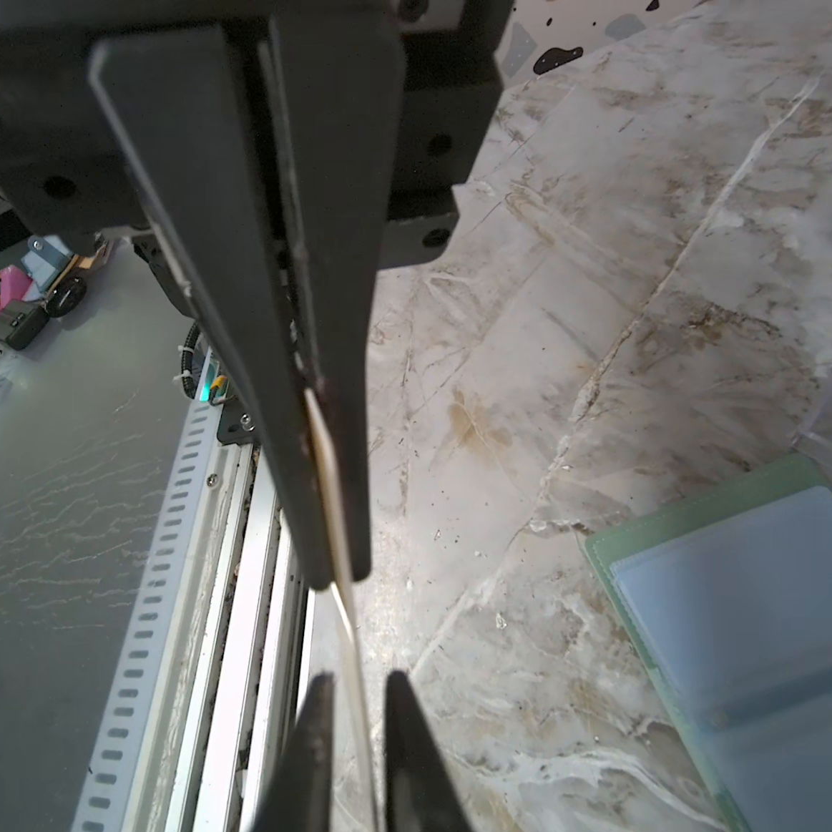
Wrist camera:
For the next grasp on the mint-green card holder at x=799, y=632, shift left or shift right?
To line up with the mint-green card holder at x=799, y=632, the gripper must shift right.
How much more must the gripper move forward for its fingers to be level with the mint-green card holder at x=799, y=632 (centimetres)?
Looking down the gripper's axis, the fingertips are behind the mint-green card holder at x=799, y=632 by 7.1 cm.
